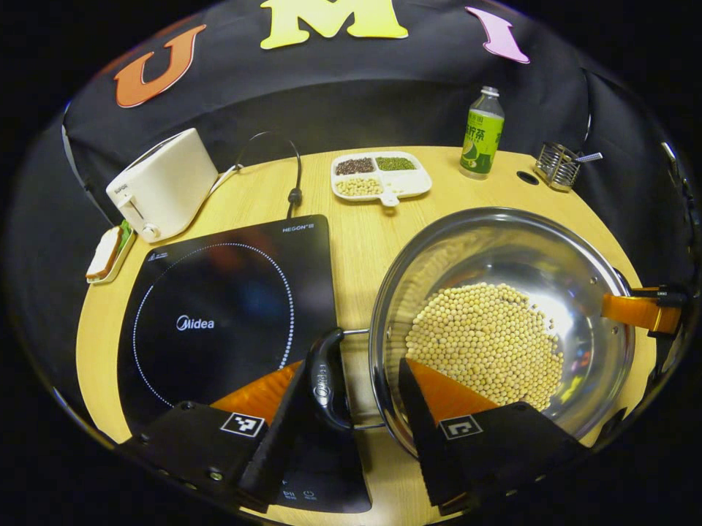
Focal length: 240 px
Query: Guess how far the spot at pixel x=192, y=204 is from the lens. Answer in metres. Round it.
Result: 0.35 m.
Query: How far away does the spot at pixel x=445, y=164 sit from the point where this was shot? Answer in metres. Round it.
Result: 0.42 m.
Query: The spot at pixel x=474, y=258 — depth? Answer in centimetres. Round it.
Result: 21 cm.
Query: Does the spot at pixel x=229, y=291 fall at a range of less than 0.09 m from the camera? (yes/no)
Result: No.
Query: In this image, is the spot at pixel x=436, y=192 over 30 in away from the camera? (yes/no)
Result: No.
